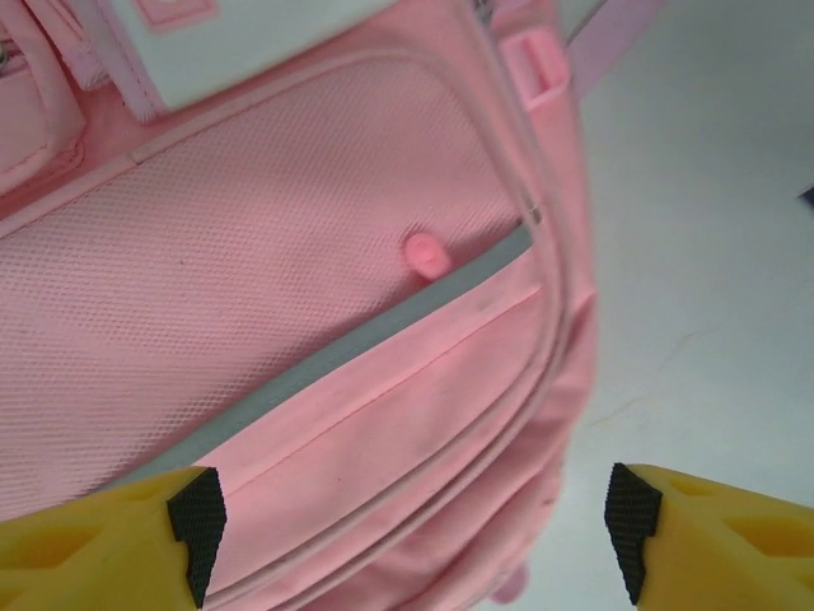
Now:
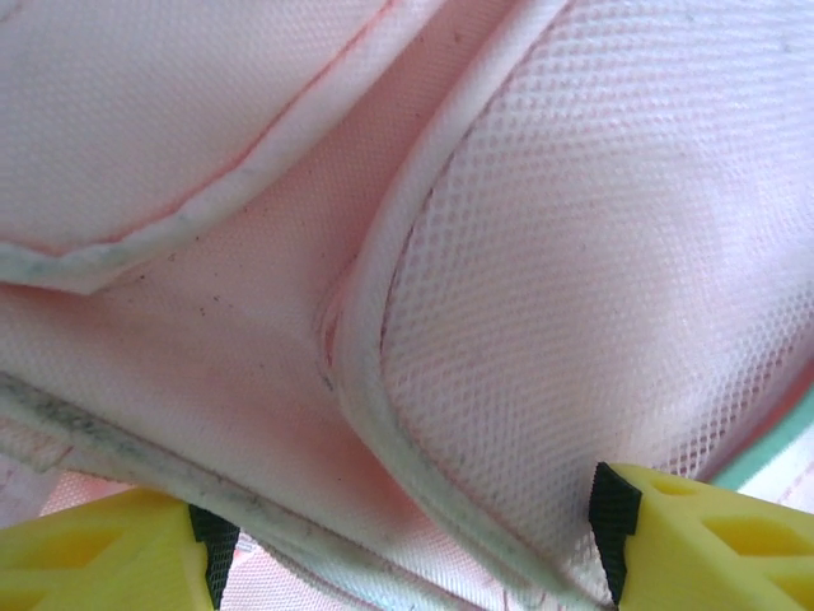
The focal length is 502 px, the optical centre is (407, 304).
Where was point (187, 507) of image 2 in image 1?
on the gripper
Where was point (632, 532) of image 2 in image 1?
on the gripper
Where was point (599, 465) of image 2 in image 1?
on the gripper
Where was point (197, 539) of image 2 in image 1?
on the gripper
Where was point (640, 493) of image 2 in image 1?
on the gripper
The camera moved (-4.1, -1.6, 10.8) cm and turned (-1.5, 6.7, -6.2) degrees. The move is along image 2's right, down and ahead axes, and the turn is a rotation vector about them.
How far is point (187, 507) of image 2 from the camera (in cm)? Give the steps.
In image 1: it moves with the camera, so can't triangulate
Depth ≈ 7.5 cm
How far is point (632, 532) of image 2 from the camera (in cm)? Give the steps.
In image 1: it moves with the camera, so can't triangulate
Depth ≈ 7.8 cm
